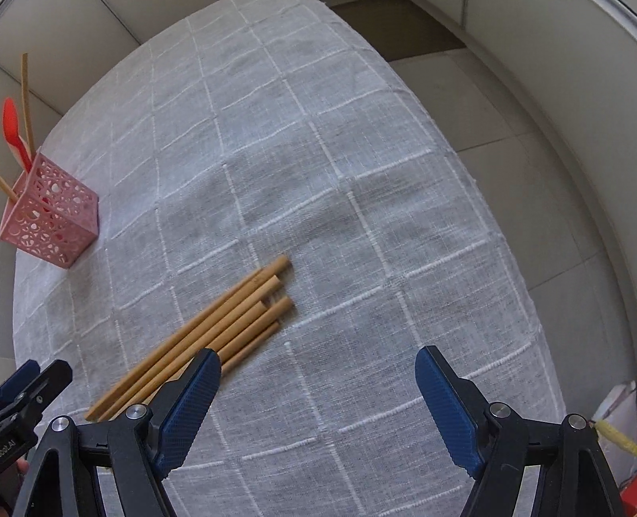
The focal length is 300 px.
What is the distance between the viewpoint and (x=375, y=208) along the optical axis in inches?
7.14

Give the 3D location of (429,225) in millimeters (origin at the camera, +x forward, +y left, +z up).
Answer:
(170, -67, 26)

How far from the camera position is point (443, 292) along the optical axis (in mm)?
162

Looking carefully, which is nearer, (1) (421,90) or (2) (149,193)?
(2) (149,193)

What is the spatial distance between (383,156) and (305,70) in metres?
0.12

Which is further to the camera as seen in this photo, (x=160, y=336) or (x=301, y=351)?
(x=160, y=336)

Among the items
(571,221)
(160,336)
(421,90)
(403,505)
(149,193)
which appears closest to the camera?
(403,505)

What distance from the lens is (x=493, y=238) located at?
0.16 m

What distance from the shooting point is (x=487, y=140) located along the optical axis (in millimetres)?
498

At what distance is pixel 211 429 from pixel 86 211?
0.24 meters

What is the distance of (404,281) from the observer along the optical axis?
16.8 centimetres

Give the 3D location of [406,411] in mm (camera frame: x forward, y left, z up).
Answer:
(153, -50, -83)

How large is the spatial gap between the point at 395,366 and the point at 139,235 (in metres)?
0.22

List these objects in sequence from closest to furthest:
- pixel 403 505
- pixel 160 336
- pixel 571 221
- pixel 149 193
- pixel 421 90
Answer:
pixel 403 505
pixel 160 336
pixel 149 193
pixel 571 221
pixel 421 90

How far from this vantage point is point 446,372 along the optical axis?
0.08 meters

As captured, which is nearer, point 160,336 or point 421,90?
point 160,336

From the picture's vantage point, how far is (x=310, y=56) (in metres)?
0.23

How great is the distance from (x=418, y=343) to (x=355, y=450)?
75 mm

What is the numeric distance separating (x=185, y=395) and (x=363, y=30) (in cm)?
92.4

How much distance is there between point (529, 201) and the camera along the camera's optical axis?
1.497 feet

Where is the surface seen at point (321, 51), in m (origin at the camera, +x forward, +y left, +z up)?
(0.226, -0.002, 0.204)

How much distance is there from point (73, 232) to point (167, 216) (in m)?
0.12

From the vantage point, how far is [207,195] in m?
0.21
